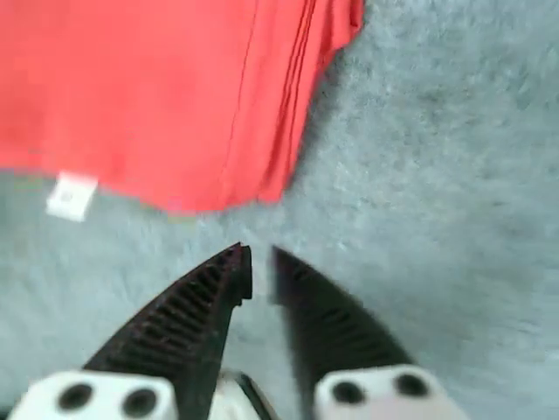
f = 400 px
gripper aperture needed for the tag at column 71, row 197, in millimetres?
20 mm.
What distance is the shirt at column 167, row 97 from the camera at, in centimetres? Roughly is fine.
18 cm.
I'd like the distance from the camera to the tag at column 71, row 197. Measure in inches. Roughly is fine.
8 in.
